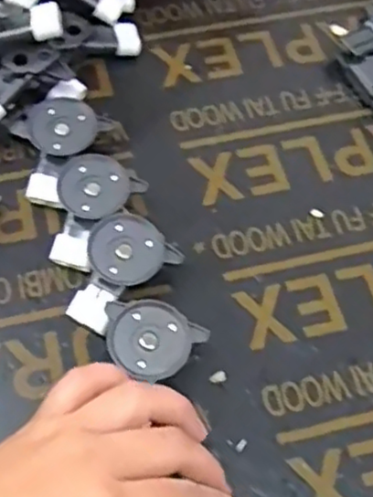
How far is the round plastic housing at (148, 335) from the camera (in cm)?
37.5
